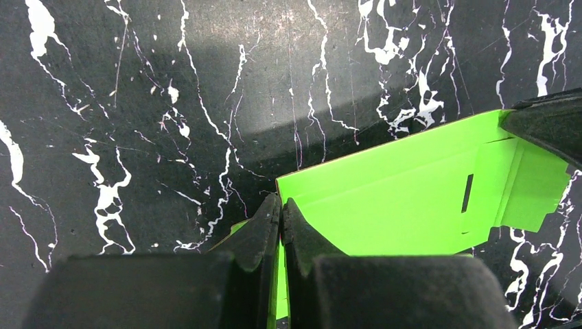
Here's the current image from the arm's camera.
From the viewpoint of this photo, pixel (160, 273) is 0.032 metres away.
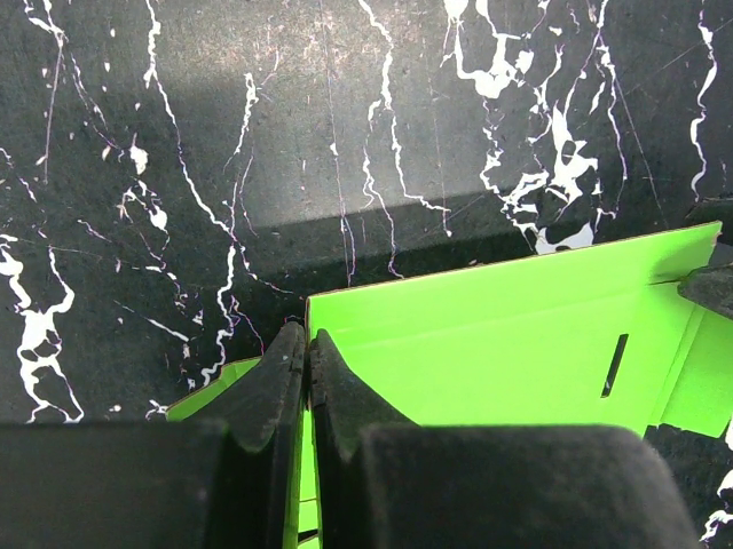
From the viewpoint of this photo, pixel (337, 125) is 0.181 metres away.
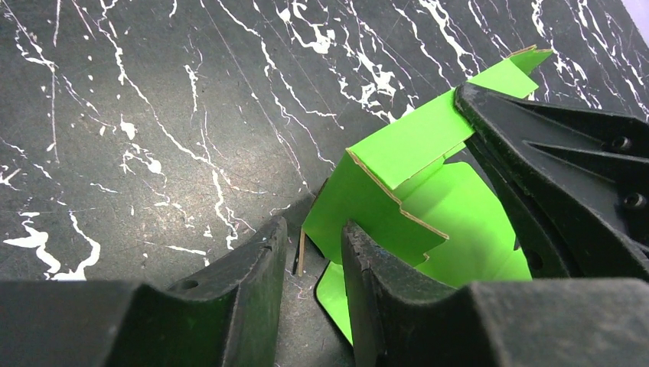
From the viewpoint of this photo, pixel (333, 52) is 0.227 metres away.
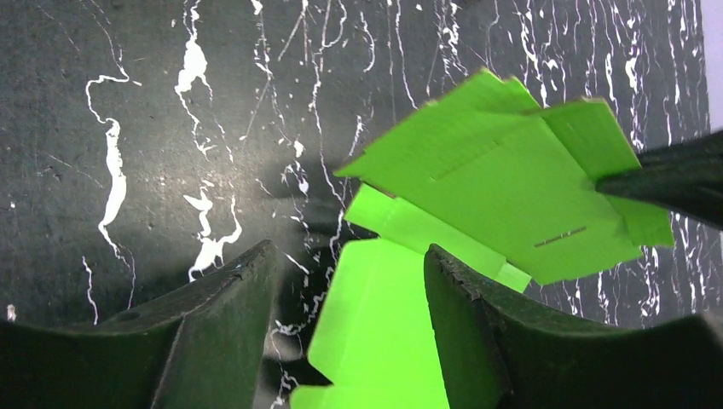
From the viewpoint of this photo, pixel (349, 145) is 0.231 metres away.
